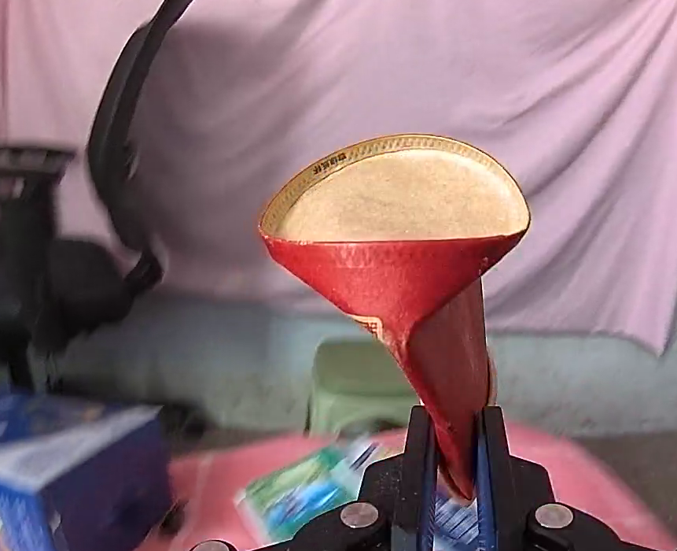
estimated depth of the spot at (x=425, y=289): 7 cm
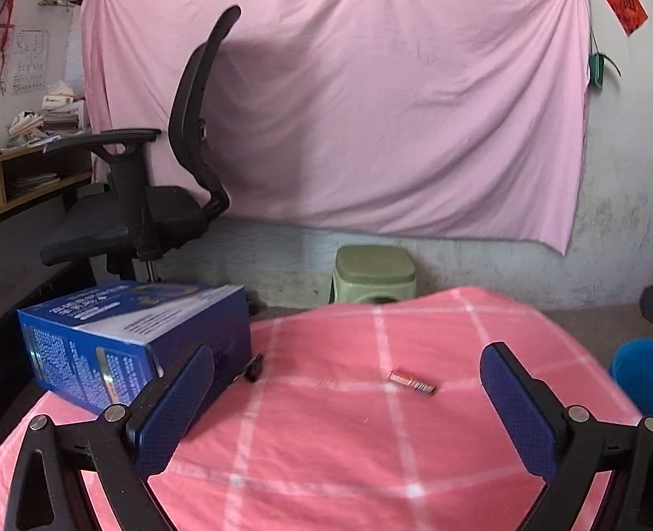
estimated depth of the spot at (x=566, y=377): 22 cm
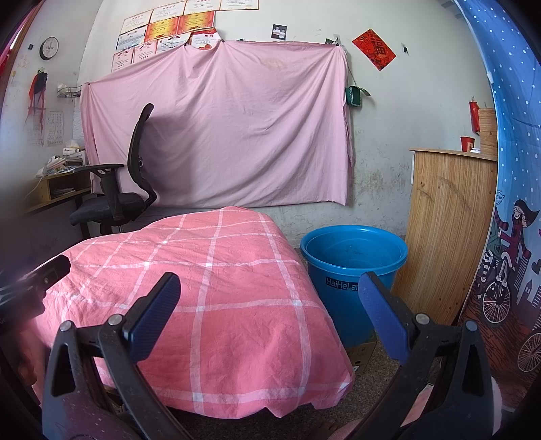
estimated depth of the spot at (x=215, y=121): 117 cm
